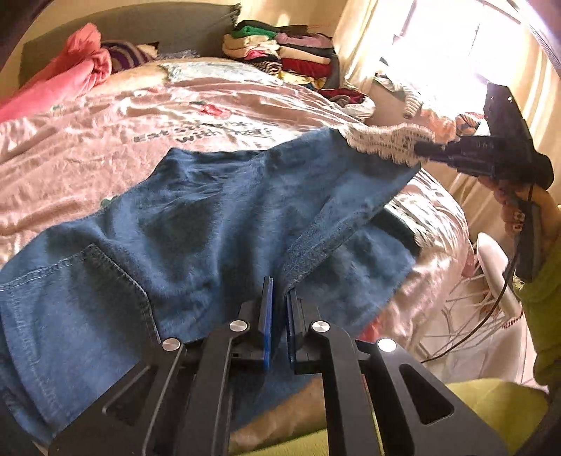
Give the depth of pixel (334, 95) relative to the camera. (in millimeters)
1512
Please give distance of pixel (149, 113) from pixel (208, 372). (in millimeters)
415
Is pixel (323, 414) nearer to the camera than pixel (208, 372), or the other way round?
pixel (208, 372)
Between pixel (155, 308) and pixel (260, 214), which is at greater depth?
pixel (260, 214)
Pixel (396, 180) is how far from the camera, in millimeters?
193
Distance of pixel (334, 95) relative to pixel (260, 214), in millimeters?
1807
If you stretched a string from pixel (155, 308) straight to pixel (396, 180), how long would it be, in millimeters?
235
Estimate the camera's range to pixel (149, 113). (in millimeters)
298
